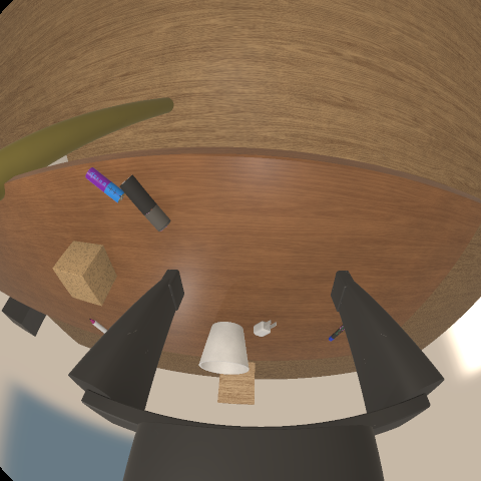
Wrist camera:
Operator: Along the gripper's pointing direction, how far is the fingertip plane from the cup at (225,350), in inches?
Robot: 3.9in
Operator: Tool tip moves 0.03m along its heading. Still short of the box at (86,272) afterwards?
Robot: yes
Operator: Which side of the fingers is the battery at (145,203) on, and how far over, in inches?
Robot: 4.4in left
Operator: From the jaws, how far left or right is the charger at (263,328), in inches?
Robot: 0.4in right
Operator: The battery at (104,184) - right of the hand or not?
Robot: no
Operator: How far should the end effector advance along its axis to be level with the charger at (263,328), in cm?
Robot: 14.3cm
